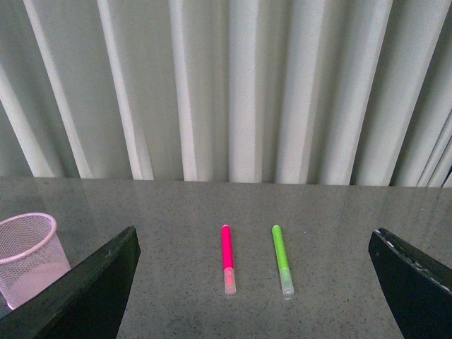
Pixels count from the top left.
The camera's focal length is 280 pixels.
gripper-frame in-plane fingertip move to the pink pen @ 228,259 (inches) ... 0.2 to the left and 10.3 down
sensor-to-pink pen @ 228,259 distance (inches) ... 16.9
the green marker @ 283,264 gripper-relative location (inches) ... 3.0 to the right, 10.3 down and 8.7 forward
